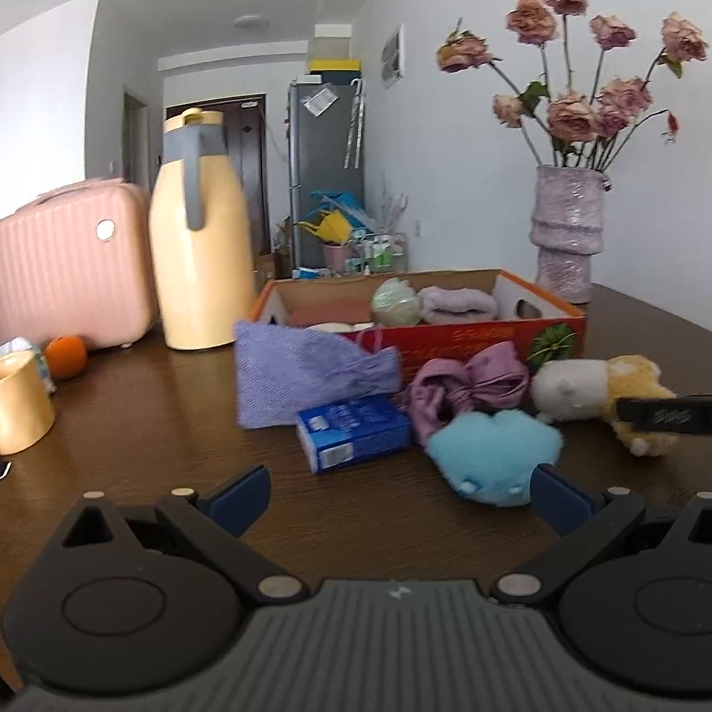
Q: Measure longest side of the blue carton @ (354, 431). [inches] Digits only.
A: 3.1
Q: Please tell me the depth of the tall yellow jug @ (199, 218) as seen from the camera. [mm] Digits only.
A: 412
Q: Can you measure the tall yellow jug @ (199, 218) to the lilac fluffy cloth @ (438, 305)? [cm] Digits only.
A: 32.0
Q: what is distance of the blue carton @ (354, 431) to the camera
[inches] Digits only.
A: 11.2
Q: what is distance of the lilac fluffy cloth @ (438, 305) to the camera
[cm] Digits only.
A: 52.8
